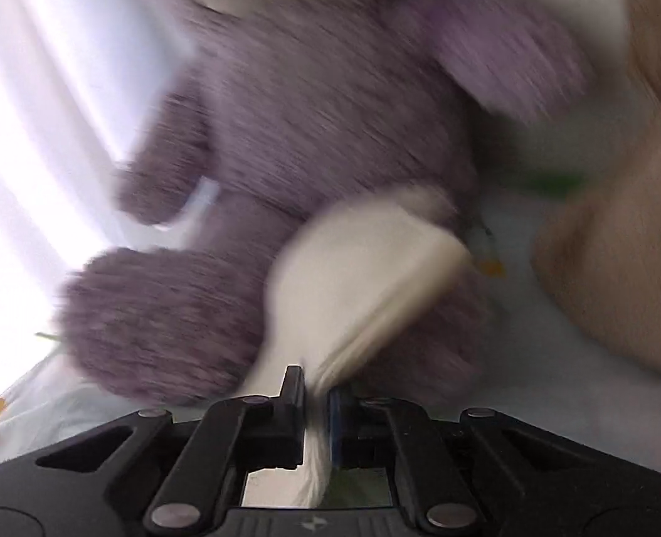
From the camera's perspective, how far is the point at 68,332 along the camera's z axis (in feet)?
0.716

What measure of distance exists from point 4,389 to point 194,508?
19.21 inches

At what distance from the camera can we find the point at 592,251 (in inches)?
6.53

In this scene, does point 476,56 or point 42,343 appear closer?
point 476,56

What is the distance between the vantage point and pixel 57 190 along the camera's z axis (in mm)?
388

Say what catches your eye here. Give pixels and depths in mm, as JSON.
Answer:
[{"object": "purple teddy bear", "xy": [308, 95], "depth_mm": 233}]

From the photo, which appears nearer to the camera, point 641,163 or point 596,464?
point 596,464

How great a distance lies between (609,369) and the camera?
0.539 feet

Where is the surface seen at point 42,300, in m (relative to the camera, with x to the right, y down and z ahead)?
(-0.288, 0.032, 0.405)

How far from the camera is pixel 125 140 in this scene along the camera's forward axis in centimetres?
43.0

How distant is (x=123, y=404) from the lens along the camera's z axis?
25.2 cm

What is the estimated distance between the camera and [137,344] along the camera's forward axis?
215 mm

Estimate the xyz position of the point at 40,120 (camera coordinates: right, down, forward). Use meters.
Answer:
(-0.268, -0.138, 0.358)

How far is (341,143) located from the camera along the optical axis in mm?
243

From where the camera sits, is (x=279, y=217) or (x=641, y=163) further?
(x=279, y=217)

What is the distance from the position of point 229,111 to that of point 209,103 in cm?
2.0

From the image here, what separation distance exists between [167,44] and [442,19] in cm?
32.8

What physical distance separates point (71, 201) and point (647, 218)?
452mm
